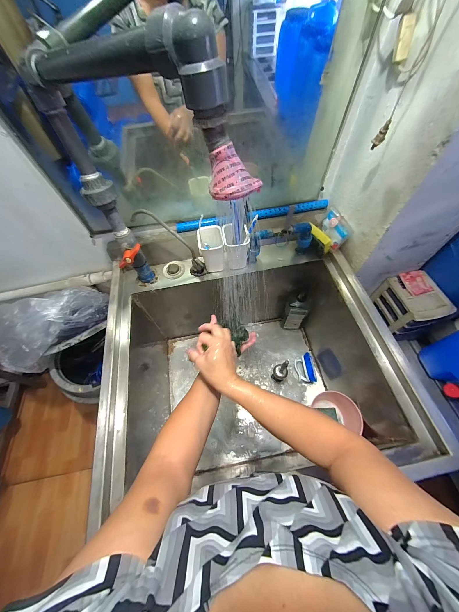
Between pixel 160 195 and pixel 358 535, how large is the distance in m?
0.75

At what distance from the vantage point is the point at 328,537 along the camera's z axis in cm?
20.9

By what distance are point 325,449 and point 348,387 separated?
27.21 inches

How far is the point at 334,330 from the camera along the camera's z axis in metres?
0.99

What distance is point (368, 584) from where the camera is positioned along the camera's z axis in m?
0.17

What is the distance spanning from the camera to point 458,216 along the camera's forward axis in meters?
0.56

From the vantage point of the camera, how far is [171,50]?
0.670 feet

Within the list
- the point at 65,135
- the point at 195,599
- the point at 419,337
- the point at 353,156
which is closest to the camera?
the point at 195,599

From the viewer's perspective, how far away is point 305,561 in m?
0.19

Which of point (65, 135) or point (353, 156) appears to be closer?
point (65, 135)

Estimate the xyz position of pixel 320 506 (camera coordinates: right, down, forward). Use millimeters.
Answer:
(102, 224, 251)

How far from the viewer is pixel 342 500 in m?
0.26

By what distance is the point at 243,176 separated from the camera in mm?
276

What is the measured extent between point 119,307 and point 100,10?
0.61 meters

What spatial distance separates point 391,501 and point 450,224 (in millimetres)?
680

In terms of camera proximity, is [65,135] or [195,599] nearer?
[195,599]

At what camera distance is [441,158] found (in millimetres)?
400

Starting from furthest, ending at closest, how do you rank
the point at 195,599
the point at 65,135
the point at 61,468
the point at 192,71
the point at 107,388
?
the point at 61,468, the point at 107,388, the point at 65,135, the point at 192,71, the point at 195,599

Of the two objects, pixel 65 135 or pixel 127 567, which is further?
pixel 65 135

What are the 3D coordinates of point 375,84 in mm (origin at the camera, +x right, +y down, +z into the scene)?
(320, -485, 491)

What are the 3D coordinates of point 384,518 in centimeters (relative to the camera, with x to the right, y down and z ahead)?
(15.5, 21.2, 22.4)

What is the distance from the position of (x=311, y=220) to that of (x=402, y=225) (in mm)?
262

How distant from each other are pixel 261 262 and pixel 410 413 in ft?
1.78
